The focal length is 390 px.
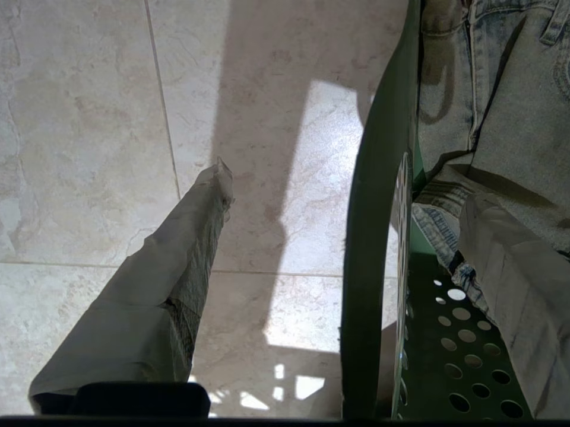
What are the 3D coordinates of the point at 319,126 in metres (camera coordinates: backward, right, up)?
(-0.423, 0.038, 0.096)

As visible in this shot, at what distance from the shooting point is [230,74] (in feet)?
1.381

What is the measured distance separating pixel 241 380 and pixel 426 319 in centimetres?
33.2

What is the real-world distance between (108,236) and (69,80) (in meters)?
0.199

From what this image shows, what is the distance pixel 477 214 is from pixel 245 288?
0.435m

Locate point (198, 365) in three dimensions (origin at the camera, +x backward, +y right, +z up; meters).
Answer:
(-0.586, -0.131, -0.231)

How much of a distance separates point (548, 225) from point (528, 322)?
270mm

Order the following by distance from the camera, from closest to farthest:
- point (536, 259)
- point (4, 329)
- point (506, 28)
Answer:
point (536, 259) < point (506, 28) < point (4, 329)

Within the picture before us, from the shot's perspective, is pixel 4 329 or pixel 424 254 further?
pixel 4 329

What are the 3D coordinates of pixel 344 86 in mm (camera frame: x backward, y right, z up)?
(-403, 62, 134)

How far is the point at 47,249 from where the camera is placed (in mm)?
561

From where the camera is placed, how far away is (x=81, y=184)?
1.672ft

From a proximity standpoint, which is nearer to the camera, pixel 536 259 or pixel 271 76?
pixel 536 259

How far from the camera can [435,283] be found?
0.414 metres

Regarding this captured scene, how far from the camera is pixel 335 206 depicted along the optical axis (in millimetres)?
453

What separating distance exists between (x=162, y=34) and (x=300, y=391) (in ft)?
1.650

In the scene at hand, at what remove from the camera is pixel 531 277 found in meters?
0.081

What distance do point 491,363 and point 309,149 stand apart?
0.917 feet

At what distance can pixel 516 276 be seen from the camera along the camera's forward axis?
0.281 feet

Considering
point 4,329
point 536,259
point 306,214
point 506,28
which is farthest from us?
point 4,329

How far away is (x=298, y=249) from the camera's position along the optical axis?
483 mm

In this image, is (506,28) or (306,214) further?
(306,214)

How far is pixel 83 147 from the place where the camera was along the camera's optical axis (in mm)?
488
